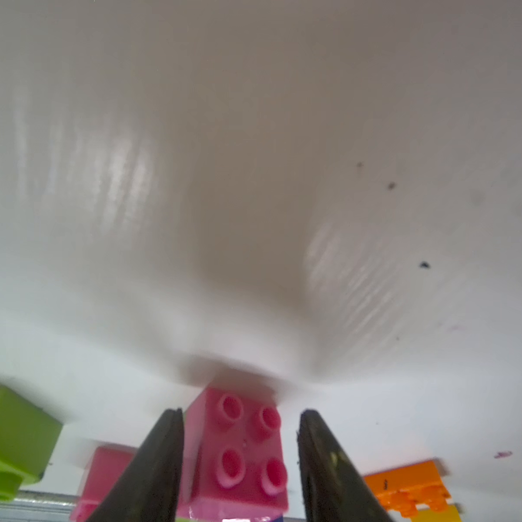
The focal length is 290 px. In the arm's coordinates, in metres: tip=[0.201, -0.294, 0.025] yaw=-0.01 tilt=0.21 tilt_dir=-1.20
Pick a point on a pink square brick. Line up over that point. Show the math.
Pink square brick: pixel (232, 457)
Where the gripper would land: (239, 424)
Offset right in the image ≈ -0.003 m
Offset up in the image ≈ 0.002 m
Image right, in the arm's axes = (cos(yaw), sin(yaw)) = (cos(-0.01), sin(-0.01)) = (1.000, -0.010)
Image up, in the arm's axes = (-sin(yaw), cos(yaw)) = (0.010, 1.000)
Move = offset right × image right + offset up × image up = -0.003 × (1.000, -0.010) + 0.002 × (0.010, 1.000) = (-0.003, 0.002) m
New position = tip + move = (0.201, -0.294) + (-0.003, 0.002) = (0.198, -0.292) m
Distance to move = √((-0.003)² + 0.002²) = 0.004 m
Lined up before the move (within 0.02 m)? 0.004 < 0.02, so yes
